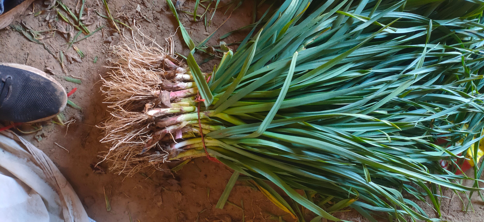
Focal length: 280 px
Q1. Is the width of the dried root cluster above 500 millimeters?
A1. no

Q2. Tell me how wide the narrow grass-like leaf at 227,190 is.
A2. 10 millimeters

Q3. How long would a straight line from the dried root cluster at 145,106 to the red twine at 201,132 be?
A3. 93 millimeters

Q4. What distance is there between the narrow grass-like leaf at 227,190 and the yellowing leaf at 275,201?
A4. 91 millimeters

